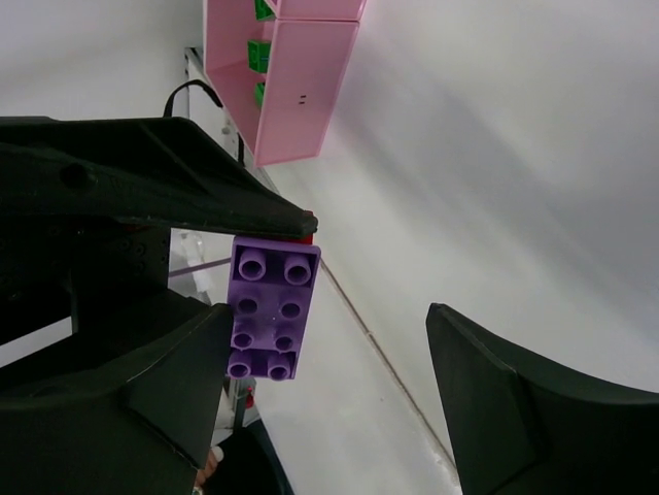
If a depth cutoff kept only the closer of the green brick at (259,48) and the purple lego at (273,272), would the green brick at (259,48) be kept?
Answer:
No
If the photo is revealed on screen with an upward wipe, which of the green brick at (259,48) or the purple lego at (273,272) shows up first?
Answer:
The purple lego
